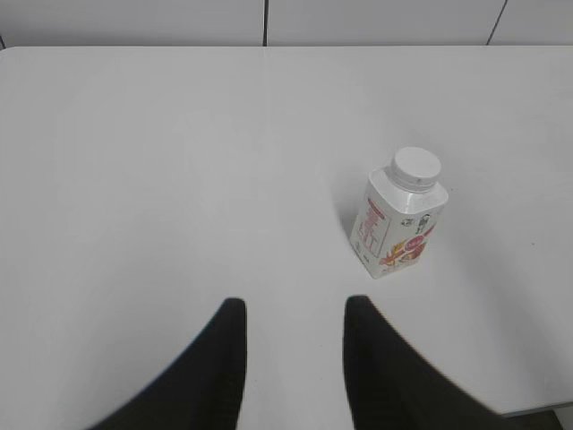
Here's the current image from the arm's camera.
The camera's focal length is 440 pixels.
Prompt: Looking at the image, how far left or right of the fingertips is the cap located at (418, 167) (cm)? Positive means right.
Response: +10.1

Prompt: How far does the hand have to reach forward to get level with the cap located at (418, 167) (cm)?
Response: 23.8

